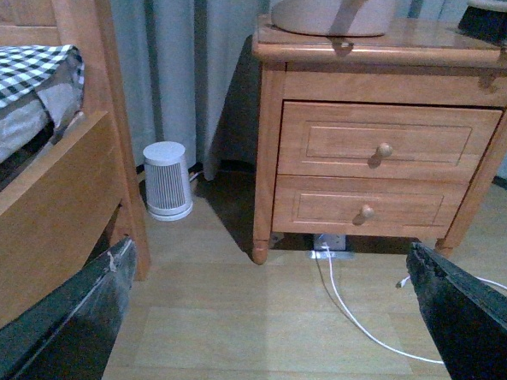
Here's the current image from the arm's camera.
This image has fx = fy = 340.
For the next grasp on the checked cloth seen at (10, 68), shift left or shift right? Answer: left
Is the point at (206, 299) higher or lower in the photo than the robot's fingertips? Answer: lower
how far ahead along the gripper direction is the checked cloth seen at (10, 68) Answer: 33.1 cm
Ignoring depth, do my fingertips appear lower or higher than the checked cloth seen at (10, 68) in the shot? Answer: lower
